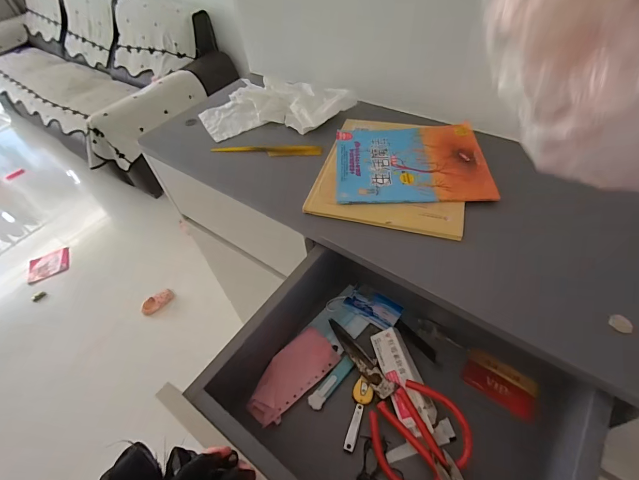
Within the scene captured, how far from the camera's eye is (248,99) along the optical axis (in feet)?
2.216

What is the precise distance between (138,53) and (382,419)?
271.7 cm

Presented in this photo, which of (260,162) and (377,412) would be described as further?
(260,162)

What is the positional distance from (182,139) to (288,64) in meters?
0.380

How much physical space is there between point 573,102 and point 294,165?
0.406 m

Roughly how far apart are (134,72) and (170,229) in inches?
46.43

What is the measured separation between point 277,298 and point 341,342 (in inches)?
4.70

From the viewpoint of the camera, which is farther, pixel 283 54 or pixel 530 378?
pixel 283 54

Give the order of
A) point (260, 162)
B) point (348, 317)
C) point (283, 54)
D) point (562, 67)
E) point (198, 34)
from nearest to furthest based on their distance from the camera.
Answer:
1. point (562, 67)
2. point (348, 317)
3. point (260, 162)
4. point (283, 54)
5. point (198, 34)

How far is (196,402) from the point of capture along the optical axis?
1.147 ft

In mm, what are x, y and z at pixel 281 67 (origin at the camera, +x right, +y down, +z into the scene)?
(-93, -420, 798)

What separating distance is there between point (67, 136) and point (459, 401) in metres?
2.615

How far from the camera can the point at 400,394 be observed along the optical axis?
1.350 feet

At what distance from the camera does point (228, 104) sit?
2.312 ft

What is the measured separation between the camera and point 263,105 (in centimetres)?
67.0

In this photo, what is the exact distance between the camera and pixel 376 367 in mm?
441

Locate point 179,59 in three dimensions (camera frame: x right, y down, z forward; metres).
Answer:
(-0.907, -1.169, 2.125)

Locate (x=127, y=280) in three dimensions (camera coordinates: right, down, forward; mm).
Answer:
(-1110, 232, 1893)

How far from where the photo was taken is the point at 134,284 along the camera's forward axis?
1909 millimetres

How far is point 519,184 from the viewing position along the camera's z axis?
1.473ft

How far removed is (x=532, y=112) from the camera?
9.86 inches

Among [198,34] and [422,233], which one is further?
[198,34]

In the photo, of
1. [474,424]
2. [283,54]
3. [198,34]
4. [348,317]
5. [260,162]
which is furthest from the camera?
[198,34]
